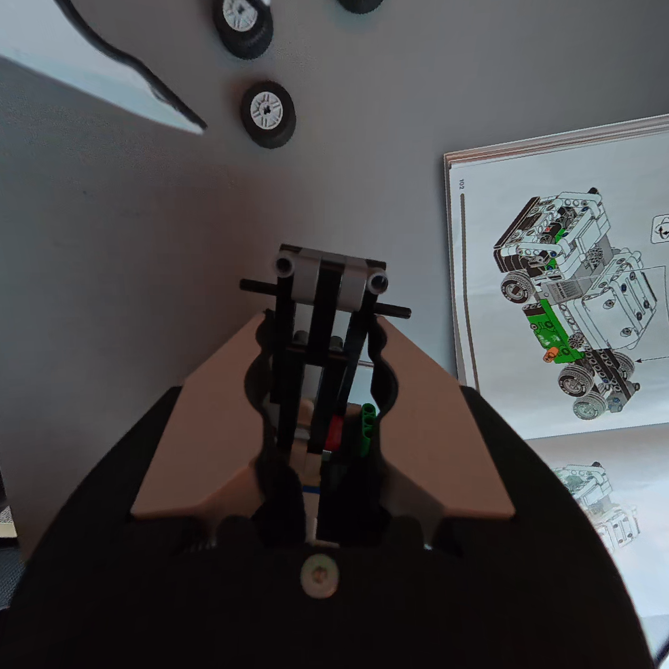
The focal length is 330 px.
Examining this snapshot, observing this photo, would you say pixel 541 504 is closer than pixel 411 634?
No

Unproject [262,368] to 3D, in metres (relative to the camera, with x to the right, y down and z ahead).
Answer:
(-0.023, 0.011, 0.102)

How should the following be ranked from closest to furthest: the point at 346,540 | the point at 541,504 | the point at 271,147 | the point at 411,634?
1. the point at 411,634
2. the point at 541,504
3. the point at 346,540
4. the point at 271,147

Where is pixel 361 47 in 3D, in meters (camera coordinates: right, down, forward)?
(0.015, -0.160, 0.193)

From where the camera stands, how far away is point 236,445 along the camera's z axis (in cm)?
7.3

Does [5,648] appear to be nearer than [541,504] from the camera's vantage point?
Yes

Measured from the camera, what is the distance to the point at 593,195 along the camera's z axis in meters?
0.205

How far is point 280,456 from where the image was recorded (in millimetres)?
154

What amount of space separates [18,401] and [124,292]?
120mm

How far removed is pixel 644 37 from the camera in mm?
194

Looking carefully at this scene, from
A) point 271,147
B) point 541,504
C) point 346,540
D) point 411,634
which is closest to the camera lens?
point 411,634

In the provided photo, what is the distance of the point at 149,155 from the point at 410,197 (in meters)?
0.162

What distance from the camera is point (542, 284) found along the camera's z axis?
21.4 cm

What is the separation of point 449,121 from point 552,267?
0.109 m

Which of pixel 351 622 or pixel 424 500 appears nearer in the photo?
pixel 351 622

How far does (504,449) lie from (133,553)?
77 mm

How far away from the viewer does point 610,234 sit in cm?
21.0

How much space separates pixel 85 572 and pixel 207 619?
0.081 feet

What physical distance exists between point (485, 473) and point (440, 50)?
0.746ft

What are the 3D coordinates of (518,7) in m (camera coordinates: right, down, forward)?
(0.100, -0.177, 0.190)

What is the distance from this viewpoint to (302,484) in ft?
0.456

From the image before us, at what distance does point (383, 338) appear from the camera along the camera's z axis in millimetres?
116

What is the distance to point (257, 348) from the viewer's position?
4.27 inches
